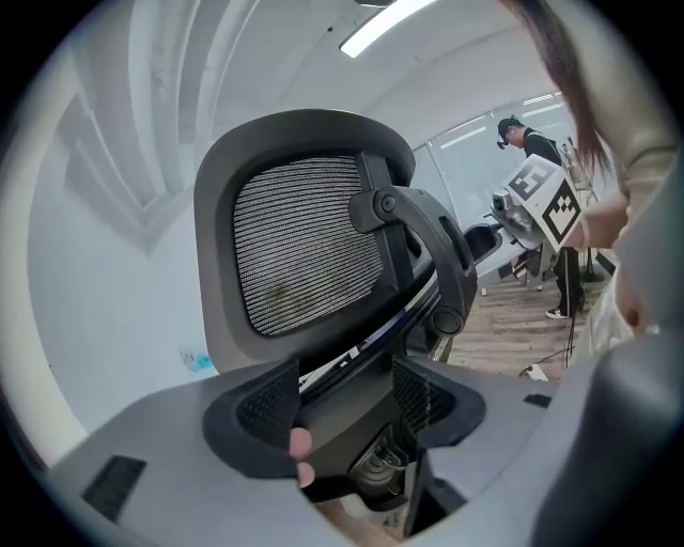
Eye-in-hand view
**Question:** Depth estimate for point (452, 212), please. Give it in mm. Reply in plain English.
**Answer:** Depth: 1997 mm.

**Question:** Depth-wise, point (271, 159) or point (193, 292): which comes first? Reply in plain English.
**Answer:** Point (271, 159), by the look of it.

**Question:** is point (467, 168) closer than 700 mm to the camera
(yes/no)
**Answer:** No

**Question:** distance from camera to point (342, 385), in mm? Reply in plain English.
**Answer:** Roughly 84 mm.

**Question:** Point (196, 301) vs point (351, 402): how much deeper into the scene is the first, in mm? Reply in plain English.
**Answer:** Point (196, 301) sits 748 mm further back.

**Question:** Estimate the true distance between point (193, 292) and point (351, 402). Give it in mm. Reply in plain English.
**Answer:** Estimated: 1221 mm.

